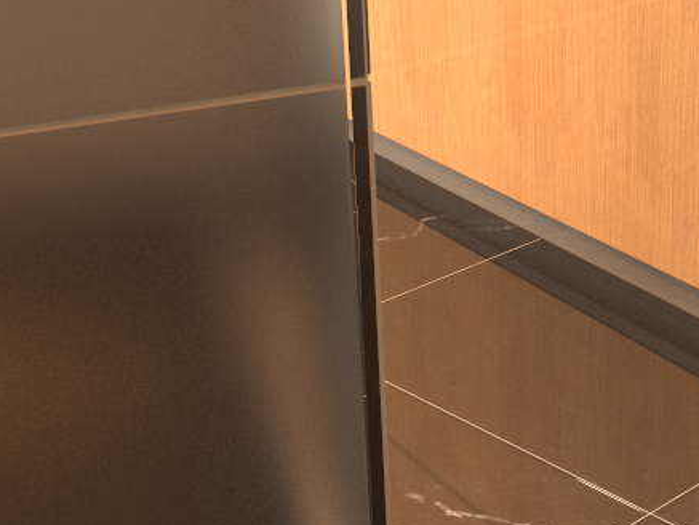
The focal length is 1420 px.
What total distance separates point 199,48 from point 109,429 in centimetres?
47

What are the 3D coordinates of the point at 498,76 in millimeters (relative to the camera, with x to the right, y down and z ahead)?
(143, -178, 1360)

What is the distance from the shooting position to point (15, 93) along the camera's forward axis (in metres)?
1.53

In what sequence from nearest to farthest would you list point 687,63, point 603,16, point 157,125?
point 687,63 < point 603,16 < point 157,125

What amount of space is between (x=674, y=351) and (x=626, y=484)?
6.8 inches

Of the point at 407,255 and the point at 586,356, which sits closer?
the point at 586,356

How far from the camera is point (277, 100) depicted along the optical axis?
1.63 metres

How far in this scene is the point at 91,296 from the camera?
5.39 feet

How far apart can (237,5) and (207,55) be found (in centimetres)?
6

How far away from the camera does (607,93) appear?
1219 mm

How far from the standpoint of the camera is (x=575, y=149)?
1279 mm

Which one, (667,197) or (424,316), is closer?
(667,197)

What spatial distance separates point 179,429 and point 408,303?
1.11 feet

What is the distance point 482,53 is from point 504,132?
0.26 ft

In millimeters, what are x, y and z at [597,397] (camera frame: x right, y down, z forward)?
(234, 128, 1339)

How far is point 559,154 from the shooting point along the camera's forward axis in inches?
51.2

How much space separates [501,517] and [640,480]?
28 cm

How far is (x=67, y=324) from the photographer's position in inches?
64.8

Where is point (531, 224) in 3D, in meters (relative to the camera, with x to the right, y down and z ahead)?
(0.18, -0.04, 1.37)

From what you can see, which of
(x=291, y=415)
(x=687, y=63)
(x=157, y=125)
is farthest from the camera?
(x=291, y=415)

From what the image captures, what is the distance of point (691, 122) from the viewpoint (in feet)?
3.71

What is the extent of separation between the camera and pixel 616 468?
1.34 meters

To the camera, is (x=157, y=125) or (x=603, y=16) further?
(x=157, y=125)
